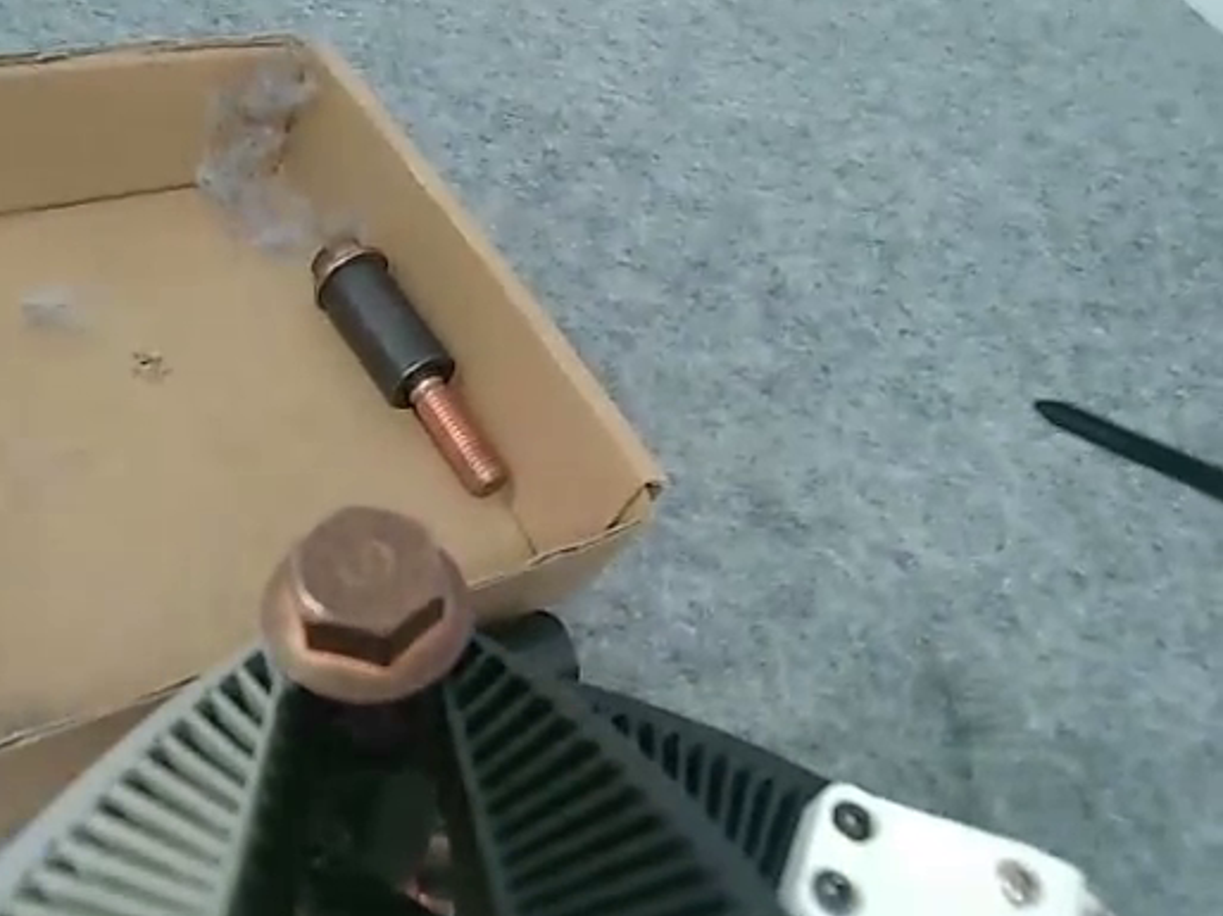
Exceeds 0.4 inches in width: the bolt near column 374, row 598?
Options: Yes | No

Yes

